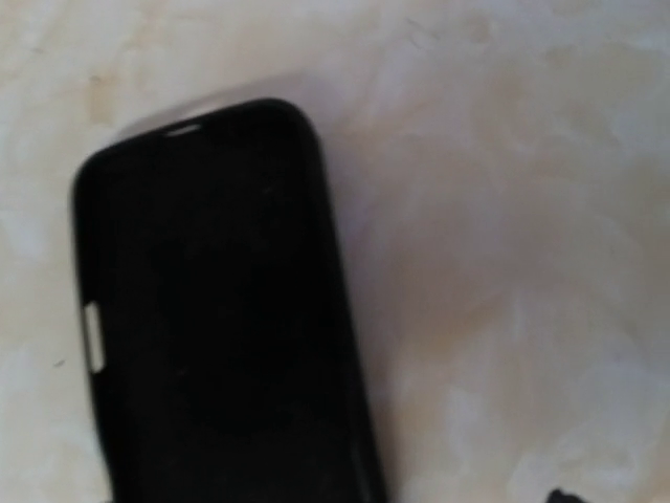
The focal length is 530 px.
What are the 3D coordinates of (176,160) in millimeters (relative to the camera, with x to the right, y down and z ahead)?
(-45, -27, 152)

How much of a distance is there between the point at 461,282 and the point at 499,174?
0.030 m

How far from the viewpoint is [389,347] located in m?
0.135

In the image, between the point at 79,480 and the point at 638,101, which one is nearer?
the point at 638,101

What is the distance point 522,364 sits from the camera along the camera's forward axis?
12.8cm

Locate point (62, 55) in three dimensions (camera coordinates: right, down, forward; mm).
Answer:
(-94, -69, 170)

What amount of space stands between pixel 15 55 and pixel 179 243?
4.20 inches

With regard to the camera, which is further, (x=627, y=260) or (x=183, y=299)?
(x=183, y=299)

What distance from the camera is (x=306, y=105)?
0.485 ft

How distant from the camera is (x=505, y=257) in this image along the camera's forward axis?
0.432 ft

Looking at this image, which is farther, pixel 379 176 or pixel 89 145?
pixel 89 145

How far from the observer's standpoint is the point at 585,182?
0.424 feet

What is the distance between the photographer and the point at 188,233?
14.8 cm

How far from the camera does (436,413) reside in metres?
0.131

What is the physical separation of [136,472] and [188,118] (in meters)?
0.104

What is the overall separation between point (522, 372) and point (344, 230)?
59 mm

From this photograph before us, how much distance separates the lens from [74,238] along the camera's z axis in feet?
0.516

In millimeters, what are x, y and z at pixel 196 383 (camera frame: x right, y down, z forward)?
(-36, 36, 141)

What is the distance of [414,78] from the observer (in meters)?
0.142

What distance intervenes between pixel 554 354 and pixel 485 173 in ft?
0.162
